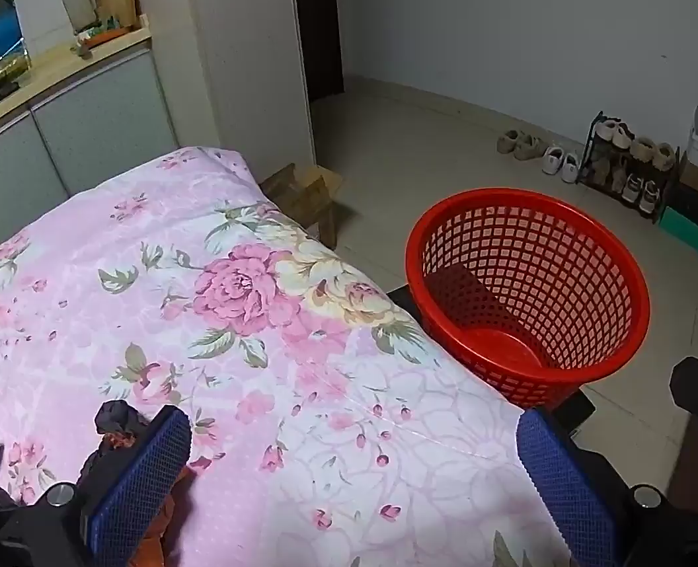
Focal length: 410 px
(1) What's the distance from my viewpoint to the spot at (20,336) (cm)?
Solution: 25.9 cm
(2) In this image, which is closer: the spot at (484,20) or the spot at (61,82)?
Solution: the spot at (61,82)
(3) I'd like the distance from the camera to the spot at (670,244). (in cm)
Solution: 125.5 cm
(4) At what distance from the camera does the spot at (314,55) appear (cm)?
Solution: 210.7 cm
(5) how much farther is the spot at (527,316) compared to the spot at (82,470)
(in cm)
Solution: 25.5 cm
(6) How far is the spot at (20,336) away from the spot at (314,55) (cm)?
Solution: 230.1 cm
(7) The spot at (61,82) is how far from the spot at (82,470) (cm)?
Solution: 106.1 cm
